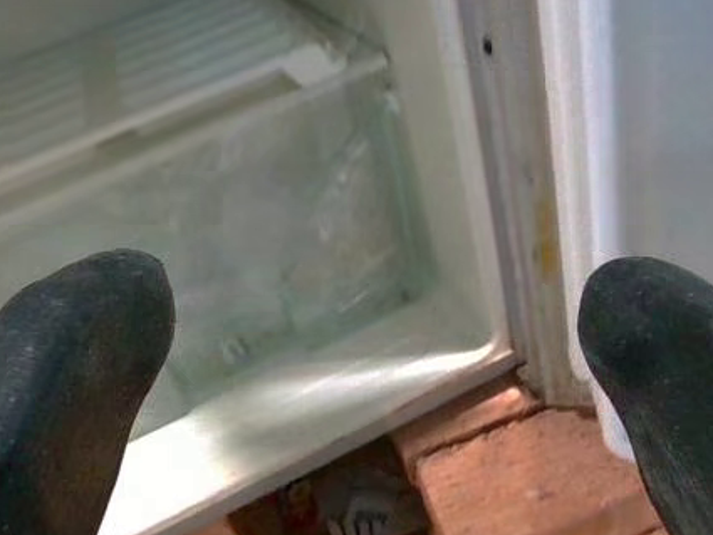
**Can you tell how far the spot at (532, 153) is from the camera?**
approximately 361mm

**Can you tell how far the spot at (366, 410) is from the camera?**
approximately 528mm

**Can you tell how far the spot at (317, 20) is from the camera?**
approximately 487mm

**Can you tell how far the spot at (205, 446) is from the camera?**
approximately 535mm

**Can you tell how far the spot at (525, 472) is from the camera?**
approximately 512mm

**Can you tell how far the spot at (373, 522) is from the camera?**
approximately 720mm

